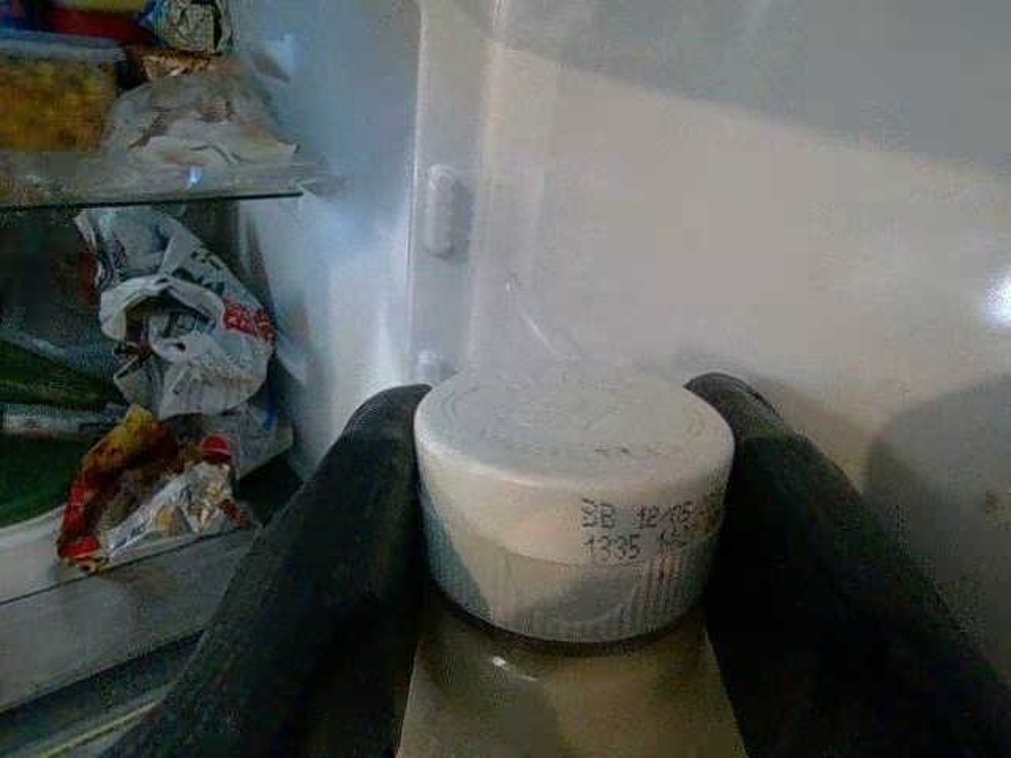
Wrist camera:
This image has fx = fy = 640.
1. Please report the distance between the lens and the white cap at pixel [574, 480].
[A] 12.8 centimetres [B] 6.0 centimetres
[B]
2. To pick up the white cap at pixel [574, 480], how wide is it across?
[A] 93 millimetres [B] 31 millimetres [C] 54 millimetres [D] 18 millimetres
[B]
